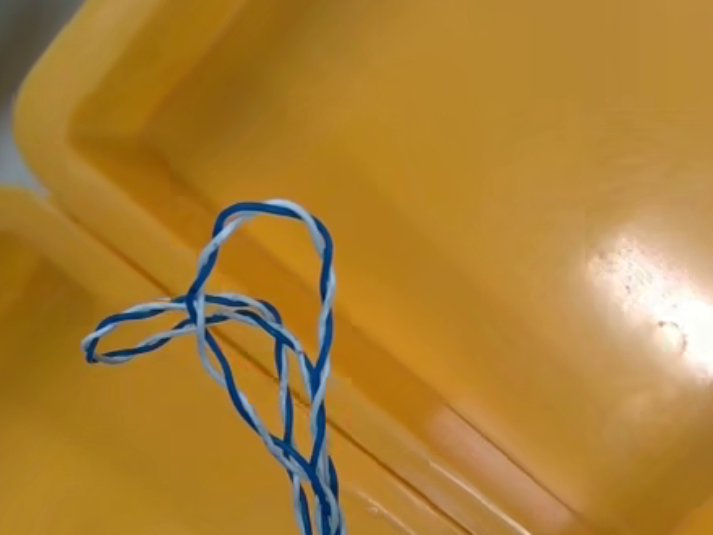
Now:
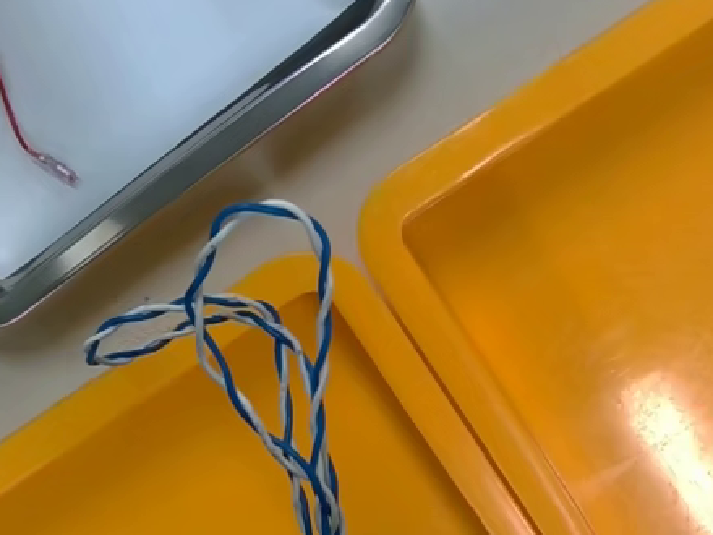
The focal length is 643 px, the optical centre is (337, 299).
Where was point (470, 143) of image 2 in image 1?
[108, 13]
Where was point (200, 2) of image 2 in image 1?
out of view
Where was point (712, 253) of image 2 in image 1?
[489, 72]
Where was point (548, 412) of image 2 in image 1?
[363, 295]
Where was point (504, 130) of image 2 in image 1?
out of view
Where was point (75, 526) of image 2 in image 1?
out of view
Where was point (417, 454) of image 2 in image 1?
hidden
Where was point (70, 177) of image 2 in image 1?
out of view
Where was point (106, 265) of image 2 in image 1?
out of view
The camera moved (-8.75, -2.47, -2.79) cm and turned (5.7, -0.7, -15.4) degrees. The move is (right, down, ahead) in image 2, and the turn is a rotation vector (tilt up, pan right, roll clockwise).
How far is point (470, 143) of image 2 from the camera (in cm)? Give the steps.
Same point in image 1: (108, 13)
Lens distortion: small
Without the rotation = (108, 13) rotated by (-5.7, 0.7, 15.4) degrees = (198, 40)
Disparity in x = 198 - 470 = -272 px
Pixels from centre = 198 - 337 = -139 px
Depth = (focal length · move right - pixels from centre · move ahead) / disparity = (643 · (-8.75) - (-139) · (-2.79)) / (-272) = (-5626.25 - 387.81) / (-272) = -6014.06 / (-272) = 22.1 cm
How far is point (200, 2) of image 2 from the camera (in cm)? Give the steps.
Same point in image 1: out of view, so can't triangulate
Estimated depth ≈ 27.6 cm
